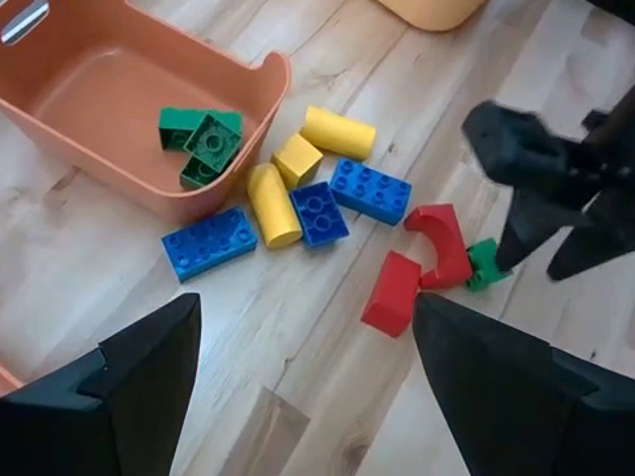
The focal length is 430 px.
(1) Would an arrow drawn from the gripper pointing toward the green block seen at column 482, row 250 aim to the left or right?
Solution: right
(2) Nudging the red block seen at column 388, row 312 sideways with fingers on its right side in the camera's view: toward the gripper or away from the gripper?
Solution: toward the gripper
